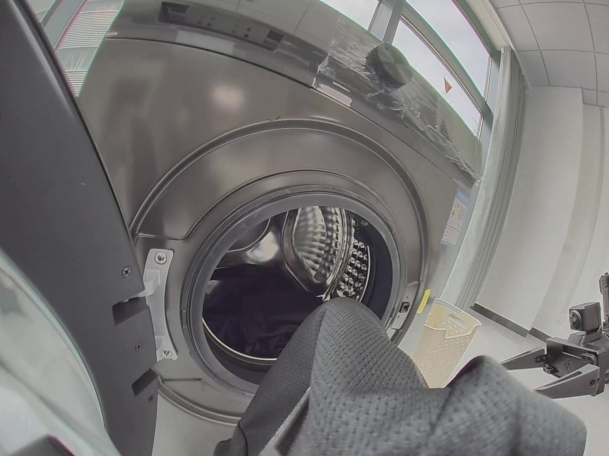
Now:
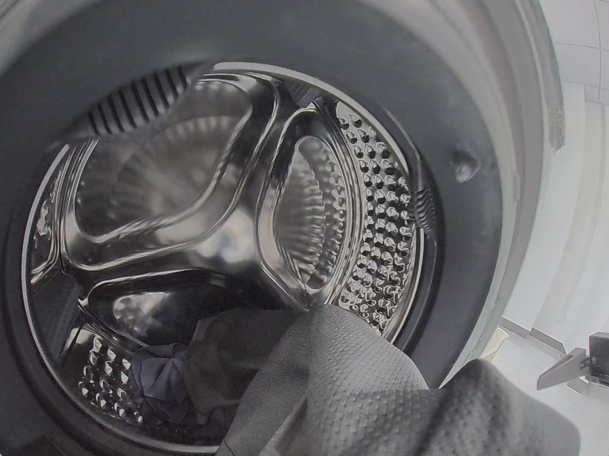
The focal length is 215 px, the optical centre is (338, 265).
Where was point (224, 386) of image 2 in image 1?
[265, 328]
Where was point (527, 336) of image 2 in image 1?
[526, 334]
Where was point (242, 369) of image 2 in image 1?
[274, 319]
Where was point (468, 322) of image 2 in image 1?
[387, 290]
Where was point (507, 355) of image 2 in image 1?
[500, 349]
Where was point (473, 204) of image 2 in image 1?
[372, 235]
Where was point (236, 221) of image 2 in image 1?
[268, 238]
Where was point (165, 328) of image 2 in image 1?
[219, 305]
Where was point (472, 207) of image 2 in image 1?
[373, 236]
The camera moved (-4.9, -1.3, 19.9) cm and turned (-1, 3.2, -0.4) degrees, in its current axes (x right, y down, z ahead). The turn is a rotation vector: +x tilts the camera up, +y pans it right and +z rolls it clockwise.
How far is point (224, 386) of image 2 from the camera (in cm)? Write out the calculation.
Match in image 1: (265, 328)
Lens distortion: too large to triangulate
Depth ≈ 18.3 cm
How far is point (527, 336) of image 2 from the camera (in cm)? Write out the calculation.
Match in image 1: (526, 334)
Lens distortion: too large to triangulate
Depth ≈ 167.0 cm
